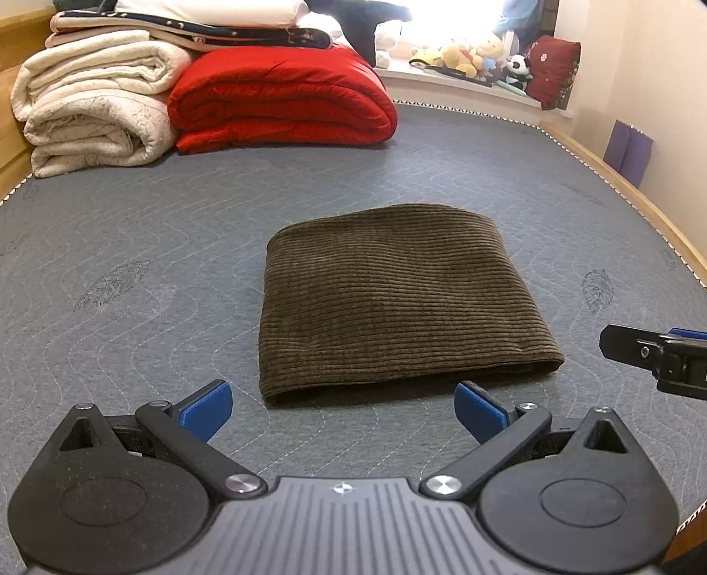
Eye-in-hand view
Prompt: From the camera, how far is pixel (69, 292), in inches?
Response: About 17.0 in

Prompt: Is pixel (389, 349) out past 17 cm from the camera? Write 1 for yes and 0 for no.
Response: 1

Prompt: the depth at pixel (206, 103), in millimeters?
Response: About 743 mm

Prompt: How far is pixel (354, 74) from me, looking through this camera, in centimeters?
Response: About 74.9 cm

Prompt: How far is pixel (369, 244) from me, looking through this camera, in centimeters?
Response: About 44.5 cm

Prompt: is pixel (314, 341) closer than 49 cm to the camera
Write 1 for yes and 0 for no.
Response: 1

